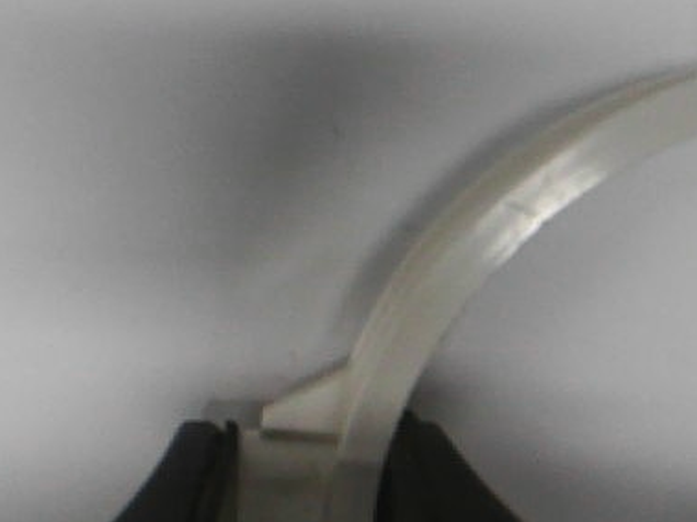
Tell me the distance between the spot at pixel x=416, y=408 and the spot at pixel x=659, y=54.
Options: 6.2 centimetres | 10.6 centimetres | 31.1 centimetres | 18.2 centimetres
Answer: 6.2 centimetres
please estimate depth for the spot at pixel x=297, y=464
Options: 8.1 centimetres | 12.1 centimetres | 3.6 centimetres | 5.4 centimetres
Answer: 12.1 centimetres
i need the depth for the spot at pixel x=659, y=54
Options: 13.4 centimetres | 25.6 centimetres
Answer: 13.4 centimetres
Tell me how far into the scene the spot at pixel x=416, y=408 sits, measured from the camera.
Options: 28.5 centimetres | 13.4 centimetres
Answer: 13.4 centimetres
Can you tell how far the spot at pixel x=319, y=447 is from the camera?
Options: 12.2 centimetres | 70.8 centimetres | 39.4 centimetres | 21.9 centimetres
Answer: 12.2 centimetres
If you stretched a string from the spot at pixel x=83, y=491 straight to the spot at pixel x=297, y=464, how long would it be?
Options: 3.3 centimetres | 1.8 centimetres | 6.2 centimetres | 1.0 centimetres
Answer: 3.3 centimetres
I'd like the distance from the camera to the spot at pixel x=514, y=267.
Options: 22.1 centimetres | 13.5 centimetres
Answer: 13.5 centimetres
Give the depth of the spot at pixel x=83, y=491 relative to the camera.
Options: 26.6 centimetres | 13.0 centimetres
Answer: 13.0 centimetres
